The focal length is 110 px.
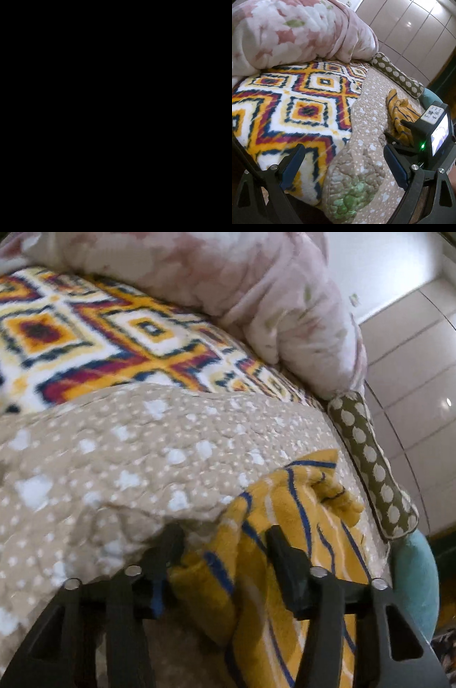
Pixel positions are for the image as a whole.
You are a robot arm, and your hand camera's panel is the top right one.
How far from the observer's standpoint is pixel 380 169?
15.6 centimetres

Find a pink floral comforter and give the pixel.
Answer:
(276,34)

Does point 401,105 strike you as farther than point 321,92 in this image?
Yes

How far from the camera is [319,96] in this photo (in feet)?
0.769

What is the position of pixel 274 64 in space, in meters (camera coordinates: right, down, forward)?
(-0.177, -0.122, 0.207)

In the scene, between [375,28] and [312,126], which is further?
[375,28]

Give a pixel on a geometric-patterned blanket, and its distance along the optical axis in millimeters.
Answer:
[285,106], 165 millimeters

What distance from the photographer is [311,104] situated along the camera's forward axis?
0.203m

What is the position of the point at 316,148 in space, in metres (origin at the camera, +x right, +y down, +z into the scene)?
(-0.040, 0.052, 0.143)

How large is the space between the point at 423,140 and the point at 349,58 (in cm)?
43.9

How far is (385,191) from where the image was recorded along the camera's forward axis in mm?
127

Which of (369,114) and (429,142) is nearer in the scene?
(429,142)

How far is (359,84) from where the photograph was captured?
1.181 ft

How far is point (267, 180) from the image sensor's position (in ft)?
0.155

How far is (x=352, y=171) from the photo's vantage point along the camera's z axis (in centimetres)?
13.3

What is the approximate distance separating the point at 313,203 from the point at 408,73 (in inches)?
95.39

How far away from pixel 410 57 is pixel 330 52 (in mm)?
2070

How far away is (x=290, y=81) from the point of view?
8.89 inches

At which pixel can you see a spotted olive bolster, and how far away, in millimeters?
(397,77), 591 millimeters

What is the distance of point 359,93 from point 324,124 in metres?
0.169
